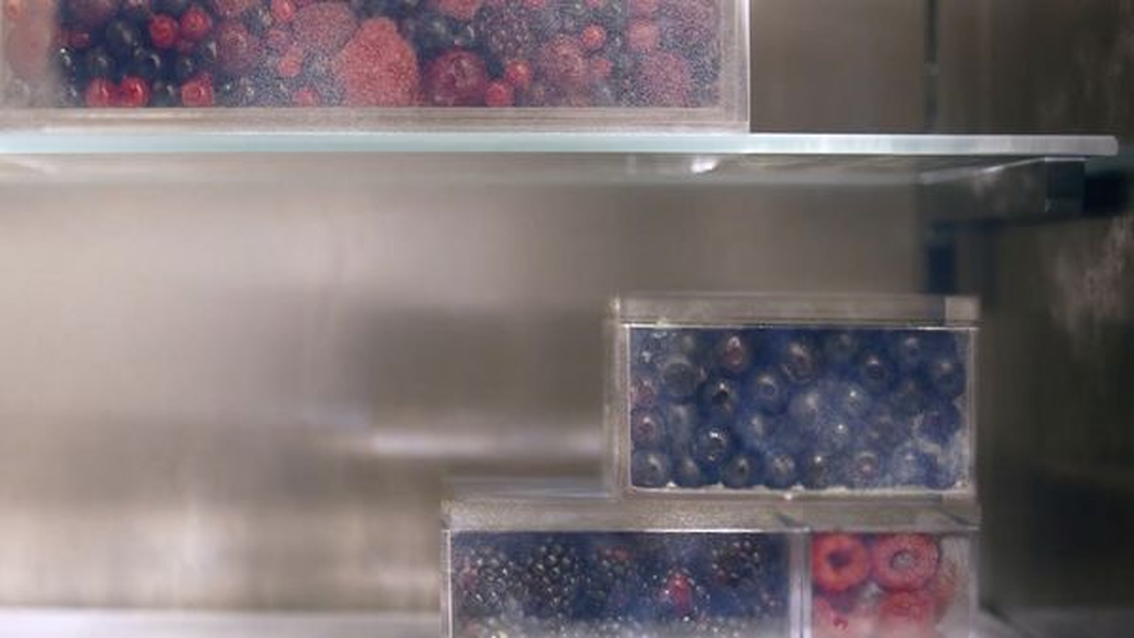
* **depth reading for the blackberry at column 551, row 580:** 68cm
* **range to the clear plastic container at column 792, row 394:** 68cm
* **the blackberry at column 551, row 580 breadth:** 2cm
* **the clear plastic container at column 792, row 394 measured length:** 12cm
